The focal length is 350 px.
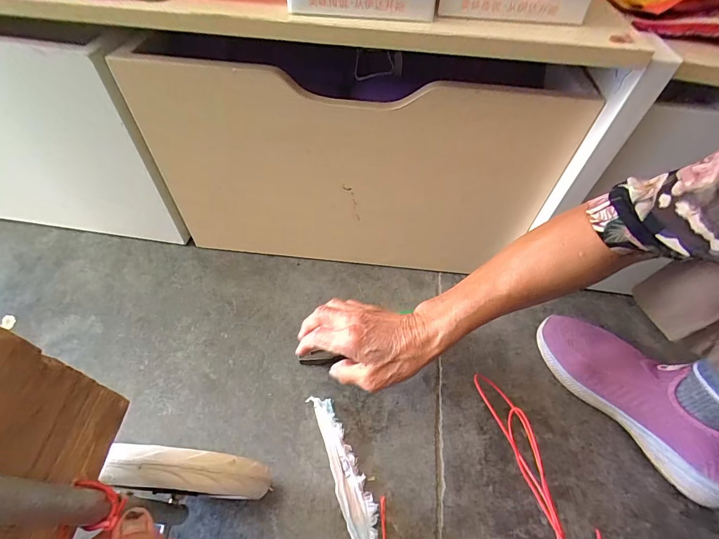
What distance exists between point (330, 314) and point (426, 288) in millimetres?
214

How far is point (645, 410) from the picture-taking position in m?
0.376

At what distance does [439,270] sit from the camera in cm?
53.9

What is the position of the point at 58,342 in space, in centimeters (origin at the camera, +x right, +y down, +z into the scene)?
(-38.8, 9.4, 44.8)

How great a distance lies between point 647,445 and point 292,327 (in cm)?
43.9

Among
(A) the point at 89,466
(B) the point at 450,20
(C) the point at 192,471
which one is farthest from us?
(B) the point at 450,20

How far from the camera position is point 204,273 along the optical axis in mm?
521

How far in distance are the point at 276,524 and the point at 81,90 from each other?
496mm

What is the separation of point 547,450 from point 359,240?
346 millimetres

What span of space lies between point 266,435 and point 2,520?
278mm

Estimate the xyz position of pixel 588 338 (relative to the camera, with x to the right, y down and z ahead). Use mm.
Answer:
(290, 87, 439)

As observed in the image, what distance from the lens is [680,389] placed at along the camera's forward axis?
35.2 centimetres

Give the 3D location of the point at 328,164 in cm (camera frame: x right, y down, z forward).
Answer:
(-3.6, -12.3, 40.3)

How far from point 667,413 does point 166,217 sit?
67.4 cm

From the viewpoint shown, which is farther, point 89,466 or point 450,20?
point 450,20

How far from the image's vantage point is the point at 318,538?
1.117 ft

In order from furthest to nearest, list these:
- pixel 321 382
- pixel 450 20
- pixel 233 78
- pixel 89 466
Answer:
1. pixel 321 382
2. pixel 233 78
3. pixel 450 20
4. pixel 89 466

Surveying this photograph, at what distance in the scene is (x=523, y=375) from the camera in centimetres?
44.9

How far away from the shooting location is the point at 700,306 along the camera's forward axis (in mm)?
292

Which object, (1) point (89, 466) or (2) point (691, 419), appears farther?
(2) point (691, 419)

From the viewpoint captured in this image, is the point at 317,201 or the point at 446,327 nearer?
the point at 446,327

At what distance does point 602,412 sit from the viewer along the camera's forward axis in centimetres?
42.1

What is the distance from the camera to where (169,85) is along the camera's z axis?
350 mm
